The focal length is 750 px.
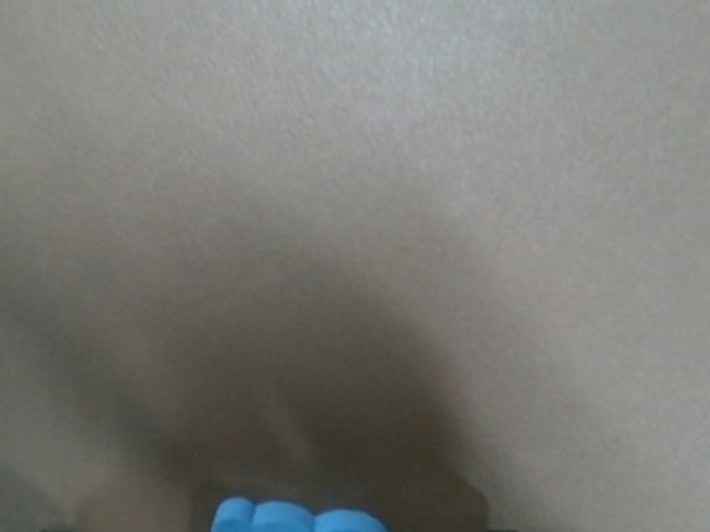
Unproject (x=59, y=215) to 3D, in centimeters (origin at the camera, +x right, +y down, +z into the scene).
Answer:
(-5.6, -0.9, 13.9)

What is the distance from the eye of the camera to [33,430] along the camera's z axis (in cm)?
14.5

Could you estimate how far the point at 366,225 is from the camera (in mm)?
142

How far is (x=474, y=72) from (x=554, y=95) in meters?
0.015

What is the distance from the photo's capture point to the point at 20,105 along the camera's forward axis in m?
0.136

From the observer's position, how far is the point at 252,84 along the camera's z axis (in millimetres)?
137

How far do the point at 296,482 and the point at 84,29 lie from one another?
0.095 m

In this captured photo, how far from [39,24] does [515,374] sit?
0.111m

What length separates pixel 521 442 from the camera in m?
0.149

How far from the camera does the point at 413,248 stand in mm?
143

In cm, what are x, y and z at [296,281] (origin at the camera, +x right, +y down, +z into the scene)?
(-1.1, 0.3, 14.3)

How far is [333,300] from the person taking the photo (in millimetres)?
144

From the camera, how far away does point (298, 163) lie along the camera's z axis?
0.139 m

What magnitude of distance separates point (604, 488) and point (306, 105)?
96 mm

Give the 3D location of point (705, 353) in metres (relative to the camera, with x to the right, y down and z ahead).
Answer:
(0.068, 0.017, 0.148)

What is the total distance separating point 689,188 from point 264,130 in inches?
3.18

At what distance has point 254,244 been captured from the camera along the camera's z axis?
0.464 ft
